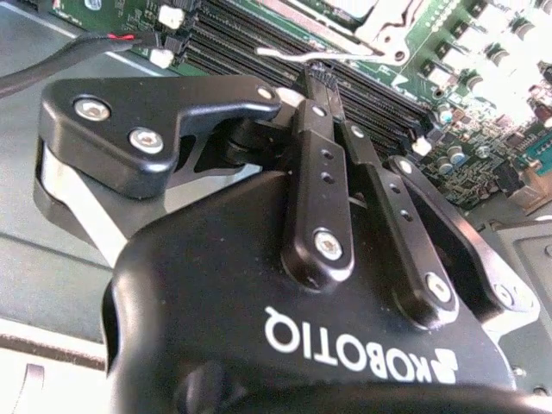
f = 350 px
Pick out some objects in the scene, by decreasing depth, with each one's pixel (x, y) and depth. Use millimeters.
- black memory slot: [385, 146]; 205 mm
- black memory slot: [385, 137]; 202 mm
- black memory slot: [367, 119]; 195 mm
- black memory slot: [376, 119]; 195 mm
- black memory slot: [369, 103]; 188 mm
- black memory slot: [367, 97]; 186 mm
- green computer motherboard: [461, 88]; 180 mm
- black memory slot: [242, 65]; 179 mm
- black memory slot: [195, 57]; 177 mm
- black memory slot: [342, 71]; 177 mm
- black memory slot: [223, 44]; 172 mm
- black memory slot: [245, 34]; 168 mm
- black memory slot: [262, 32]; 167 mm
- black cable: [86, 46]; 132 mm
- metal lever: [503, 303]; 78 mm
- metal lever: [423, 289]; 65 mm
- metal lever: [317, 248]; 62 mm

